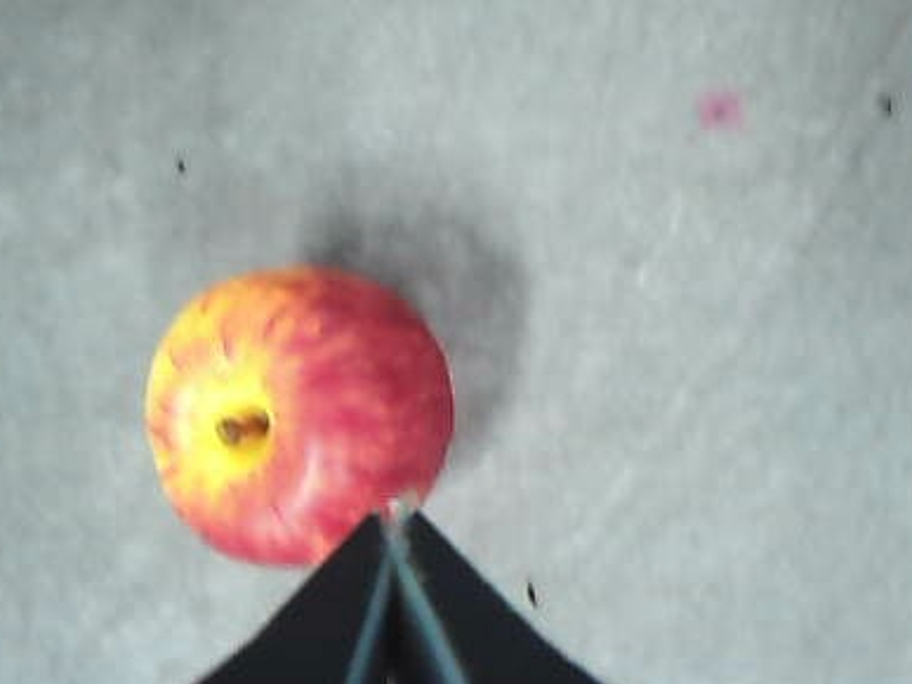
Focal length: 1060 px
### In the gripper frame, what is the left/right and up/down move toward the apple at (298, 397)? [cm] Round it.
2 cm to the left, 3 cm down.

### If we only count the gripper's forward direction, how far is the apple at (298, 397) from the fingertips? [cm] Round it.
10 cm.

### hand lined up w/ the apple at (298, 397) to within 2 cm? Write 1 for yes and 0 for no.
0

